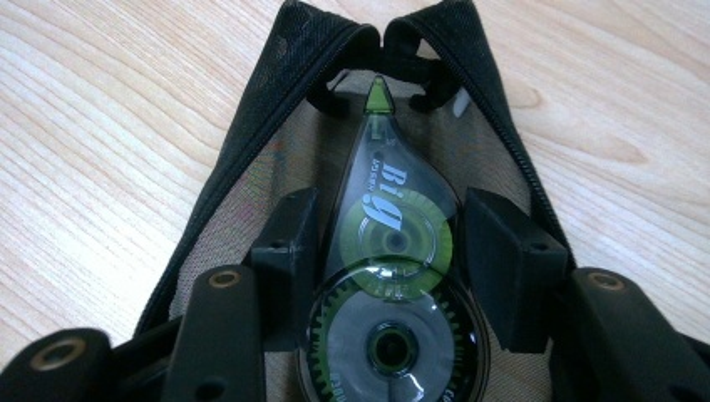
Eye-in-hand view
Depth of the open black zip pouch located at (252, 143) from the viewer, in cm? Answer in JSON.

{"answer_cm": 8.1}

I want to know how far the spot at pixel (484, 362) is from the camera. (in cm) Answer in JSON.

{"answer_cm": 8.1}

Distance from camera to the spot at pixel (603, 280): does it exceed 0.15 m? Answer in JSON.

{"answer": false}

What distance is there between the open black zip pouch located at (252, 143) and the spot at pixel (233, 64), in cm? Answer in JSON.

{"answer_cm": 11.8}

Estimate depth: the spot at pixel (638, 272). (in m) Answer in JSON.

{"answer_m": 0.151}

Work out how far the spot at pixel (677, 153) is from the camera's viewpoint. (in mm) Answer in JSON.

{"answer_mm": 161}

